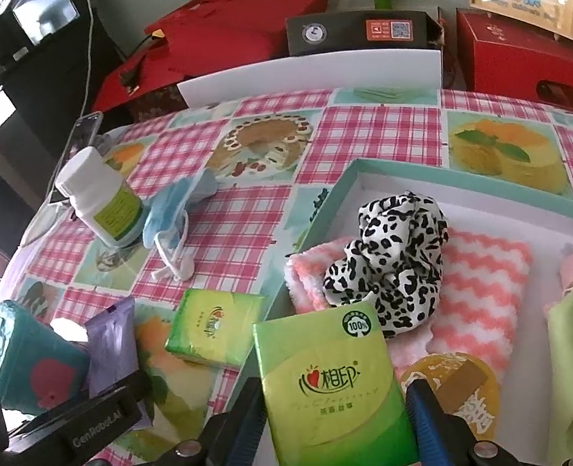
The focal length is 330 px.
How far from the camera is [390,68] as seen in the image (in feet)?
1.23

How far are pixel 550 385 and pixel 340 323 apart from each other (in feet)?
0.43

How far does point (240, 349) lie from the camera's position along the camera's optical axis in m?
0.18

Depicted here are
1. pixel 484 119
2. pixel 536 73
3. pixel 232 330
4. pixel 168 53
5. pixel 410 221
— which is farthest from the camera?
pixel 168 53

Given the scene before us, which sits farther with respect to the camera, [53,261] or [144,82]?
[144,82]

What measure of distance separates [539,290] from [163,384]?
257mm

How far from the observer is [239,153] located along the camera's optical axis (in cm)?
34.6

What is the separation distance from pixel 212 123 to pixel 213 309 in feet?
0.94

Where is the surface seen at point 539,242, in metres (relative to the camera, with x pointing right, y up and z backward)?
(0.170, 0.002, -0.178)

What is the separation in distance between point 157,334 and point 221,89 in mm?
397

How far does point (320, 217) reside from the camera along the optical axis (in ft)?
0.70

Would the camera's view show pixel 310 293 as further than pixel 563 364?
Yes

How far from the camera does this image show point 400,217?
0.16 meters

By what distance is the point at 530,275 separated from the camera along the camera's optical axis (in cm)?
16.6

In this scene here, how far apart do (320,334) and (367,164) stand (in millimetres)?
159

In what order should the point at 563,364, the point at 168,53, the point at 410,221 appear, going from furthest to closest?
the point at 168,53 → the point at 410,221 → the point at 563,364

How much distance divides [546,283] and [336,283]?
5.37 inches

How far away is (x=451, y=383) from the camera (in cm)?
12.0

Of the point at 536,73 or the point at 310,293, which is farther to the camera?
the point at 536,73

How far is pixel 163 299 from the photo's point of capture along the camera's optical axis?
25.1 centimetres

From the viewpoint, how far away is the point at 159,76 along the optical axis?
0.54m

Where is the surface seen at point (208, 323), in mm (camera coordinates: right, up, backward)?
(-48, -53, -193)

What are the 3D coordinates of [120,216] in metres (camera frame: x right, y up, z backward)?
(-0.161, 0.023, -0.294)
